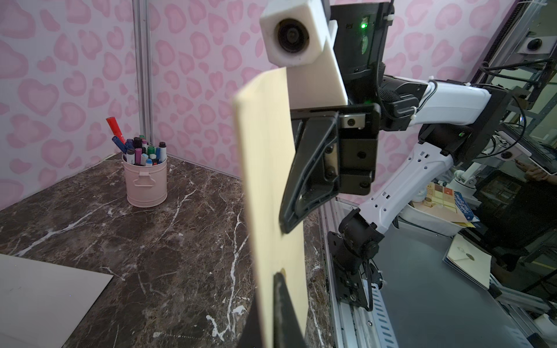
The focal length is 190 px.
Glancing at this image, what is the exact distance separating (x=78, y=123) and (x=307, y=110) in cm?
66.3

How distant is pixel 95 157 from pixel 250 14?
0.621m

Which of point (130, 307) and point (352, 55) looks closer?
point (352, 55)

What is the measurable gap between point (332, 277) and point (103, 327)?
439 millimetres

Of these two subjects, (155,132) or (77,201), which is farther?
(155,132)

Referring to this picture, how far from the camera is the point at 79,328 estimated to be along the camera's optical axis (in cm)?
28.7

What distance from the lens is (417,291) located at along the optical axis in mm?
510

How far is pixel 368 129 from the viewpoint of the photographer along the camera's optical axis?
15.5 centimetres

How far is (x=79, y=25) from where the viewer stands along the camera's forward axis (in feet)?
1.527

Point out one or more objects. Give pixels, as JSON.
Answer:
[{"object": "envelope", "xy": [264, 151]}]

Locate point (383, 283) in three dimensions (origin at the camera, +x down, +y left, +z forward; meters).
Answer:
(0.264, -0.285, 0.499)

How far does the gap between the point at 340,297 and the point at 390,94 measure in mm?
238

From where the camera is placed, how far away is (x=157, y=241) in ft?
1.420

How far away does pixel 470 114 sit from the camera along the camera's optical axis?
1.075 ft

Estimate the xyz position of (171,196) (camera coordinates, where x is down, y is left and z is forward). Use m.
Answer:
(0.062, 0.286, 0.554)

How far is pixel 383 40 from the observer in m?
0.187

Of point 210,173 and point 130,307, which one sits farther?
point 210,173

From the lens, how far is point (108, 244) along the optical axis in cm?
39.9
